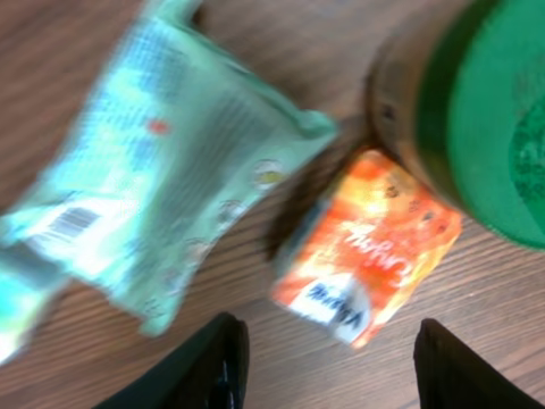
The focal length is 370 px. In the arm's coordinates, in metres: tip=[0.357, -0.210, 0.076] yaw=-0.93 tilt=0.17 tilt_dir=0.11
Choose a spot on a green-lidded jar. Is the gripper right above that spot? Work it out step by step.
Green-lidded jar: pixel (529, 103)
Spot straight below the gripper: (314, 246)
Offset right in the picture ≈ 0.043 m
Offset up in the picture ≈ 0.059 m
Picture right, in the arm's axes = (cos(yaw), sin(yaw)) = (cos(-0.93), sin(-0.93)) = (0.598, -0.802)
Picture up, in the arm's axes = (-sin(yaw), cos(yaw)) = (0.802, 0.598)
Move = offset right × picture right + offset up × picture up = 0.043 × (0.598, -0.802) + 0.059 × (0.802, 0.598) = (0.073, 0.001) m
Target = tip + move = (0.357, -0.210) + (0.073, 0.001) = (0.430, -0.209) m
Distance to move = √(0.073² + 0.001²) = 0.073 m
Lined up (within 0.02 m)? 0.073 ≥ 0.02, so no
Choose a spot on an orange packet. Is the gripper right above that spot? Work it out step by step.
Orange packet: pixel (374, 239)
Spot straight below the gripper: (314, 246)
Offset right in the picture ≈ 0.024 m
Offset up in the picture ≈ 0.003 m
Picture right, in the arm's axes = (cos(yaw), sin(yaw)) = (cos(-0.93), sin(-0.93)) = (0.598, -0.802)
Picture up, in the arm's axes = (-sin(yaw), cos(yaw)) = (0.802, 0.598)
Move = offset right × picture right + offset up × picture up = 0.024 × (0.598, -0.802) + 0.003 × (0.802, 0.598) = (0.017, -0.017) m
Target = tip + move = (0.357, -0.210) + (0.017, -0.017) = (0.374, -0.227) m
Distance to move = √(0.017² + (-0.017)²) = 0.024 m
Lined up (within 0.02 m)? 0.024 ≥ 0.02, so no
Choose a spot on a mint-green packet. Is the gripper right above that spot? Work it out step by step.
Mint-green packet: pixel (189, 138)
Spot straight below the gripper: (314, 246)
Offset right in the picture ≈ -0.044 m
Offset up in the picture ≈ 0.045 m
Picture right, in the arm's axes = (cos(yaw), sin(yaw)) = (cos(-0.93), sin(-0.93)) = (0.598, -0.802)
Picture up, in the arm's axes = (-sin(yaw), cos(yaw)) = (0.802, 0.598)
Move = offset right × picture right + offset up × picture up = -0.044 × (0.598, -0.802) + 0.045 × (0.802, 0.598) = (0.010, 0.062) m
Target = tip + move = (0.357, -0.210) + (0.010, 0.062) = (0.367, -0.148) m
Distance to move = √(0.010² + 0.062²) = 0.063 m
Lined up (within 0.02 m)? 0.063 ≥ 0.02, so no
